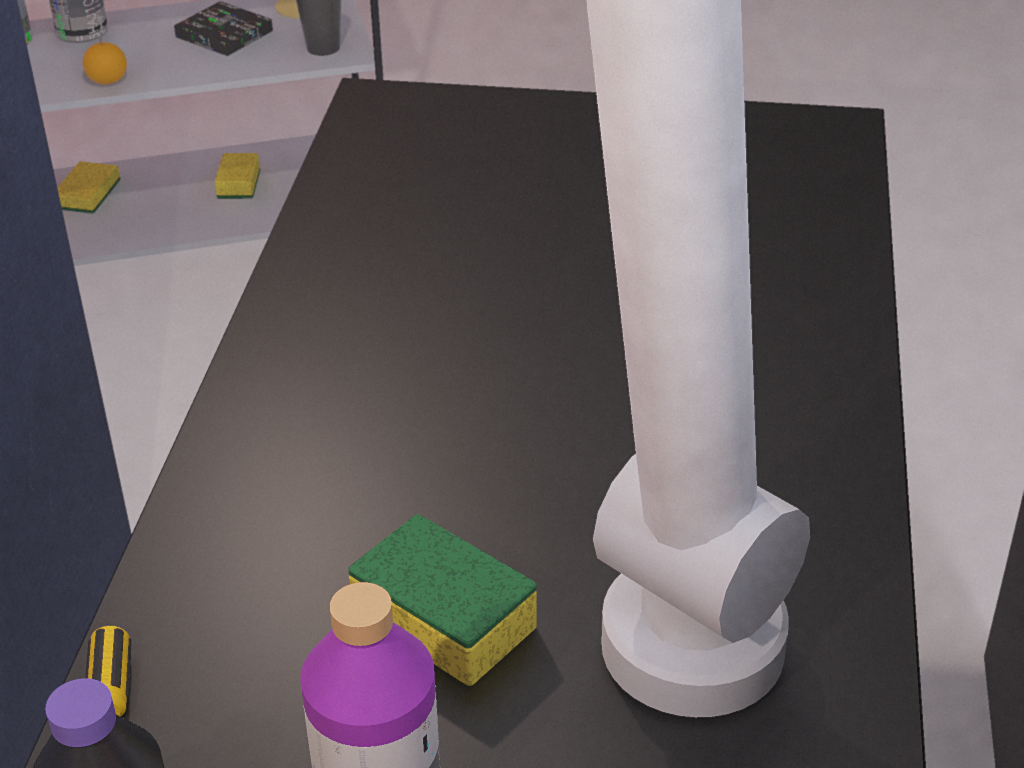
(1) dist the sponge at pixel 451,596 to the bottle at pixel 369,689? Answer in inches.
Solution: 7.0 inches
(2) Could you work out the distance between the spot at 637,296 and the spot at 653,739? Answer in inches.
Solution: 11.7 inches
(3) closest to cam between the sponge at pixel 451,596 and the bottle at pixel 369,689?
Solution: The bottle
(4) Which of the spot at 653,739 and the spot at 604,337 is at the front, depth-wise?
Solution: The spot at 653,739
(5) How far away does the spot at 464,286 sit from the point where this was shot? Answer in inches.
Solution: 51.2 inches
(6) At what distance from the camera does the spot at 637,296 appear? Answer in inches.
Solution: 30.7 inches
